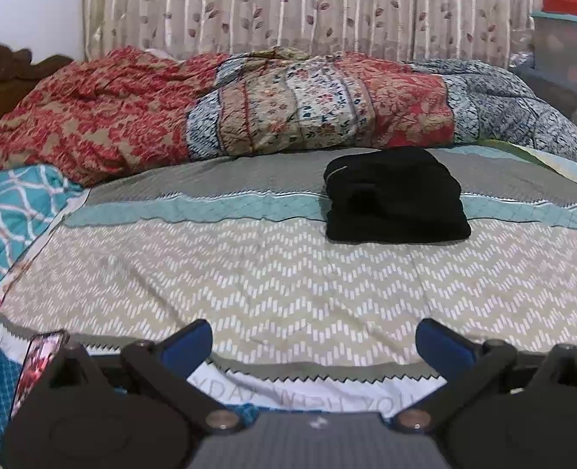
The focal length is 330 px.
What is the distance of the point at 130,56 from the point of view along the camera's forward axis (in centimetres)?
92.3

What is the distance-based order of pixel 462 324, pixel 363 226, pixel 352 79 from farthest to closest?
pixel 352 79 → pixel 363 226 → pixel 462 324

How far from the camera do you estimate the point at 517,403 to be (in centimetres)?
5.1

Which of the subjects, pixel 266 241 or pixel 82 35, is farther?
pixel 82 35

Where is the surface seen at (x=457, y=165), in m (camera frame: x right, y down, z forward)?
(0.365, -0.156, 0.631)

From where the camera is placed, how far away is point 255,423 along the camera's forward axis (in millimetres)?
58

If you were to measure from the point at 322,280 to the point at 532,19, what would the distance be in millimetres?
1503

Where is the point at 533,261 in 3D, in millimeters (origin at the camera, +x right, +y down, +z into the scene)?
(344, 34, 365)

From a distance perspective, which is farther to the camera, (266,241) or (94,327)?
(266,241)

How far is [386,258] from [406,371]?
17.6cm

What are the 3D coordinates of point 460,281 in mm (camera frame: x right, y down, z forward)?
(215, 57, 365)

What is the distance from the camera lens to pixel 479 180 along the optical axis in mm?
572

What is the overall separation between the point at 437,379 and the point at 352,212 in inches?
9.96

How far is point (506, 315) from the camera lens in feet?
0.997

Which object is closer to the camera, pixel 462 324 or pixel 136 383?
pixel 136 383

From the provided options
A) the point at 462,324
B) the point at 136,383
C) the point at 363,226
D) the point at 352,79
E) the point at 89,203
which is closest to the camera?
the point at 136,383

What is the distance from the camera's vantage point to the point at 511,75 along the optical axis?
0.814 m

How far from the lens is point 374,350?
299 millimetres

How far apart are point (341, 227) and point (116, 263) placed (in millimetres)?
332

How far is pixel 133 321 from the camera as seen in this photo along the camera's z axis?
1.115 feet

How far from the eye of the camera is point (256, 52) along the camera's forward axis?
88.6 cm

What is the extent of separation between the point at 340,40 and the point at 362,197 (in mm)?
1023

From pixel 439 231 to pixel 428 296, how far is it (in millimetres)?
119
